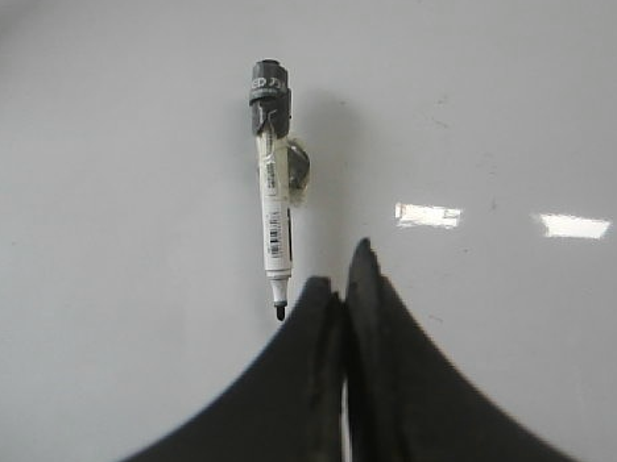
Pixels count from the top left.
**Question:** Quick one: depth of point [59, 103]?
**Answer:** 37.3 cm

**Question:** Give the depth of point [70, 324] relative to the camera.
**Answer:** 36.5 cm

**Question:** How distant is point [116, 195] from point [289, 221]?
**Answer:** 10.0 cm

